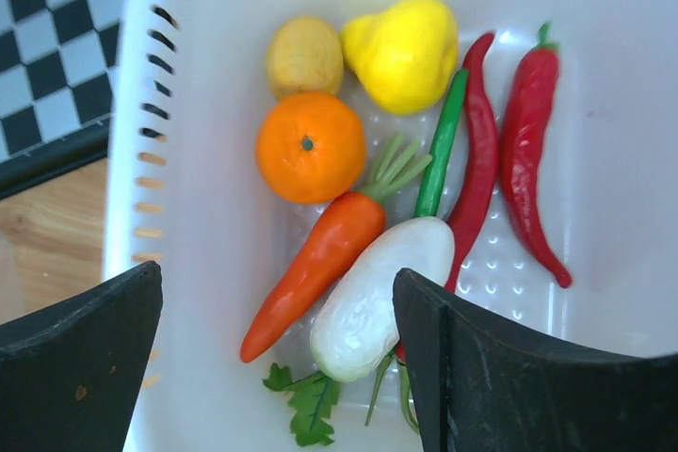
Prompt: gripper aperture needed for the orange located at <312, 138>? Give it in centimeters.
Response: 7.2 cm

Prompt: Find the distance between the white radish located at <353, 331> and the camera. Give it in centimeters.
Response: 24.9 cm

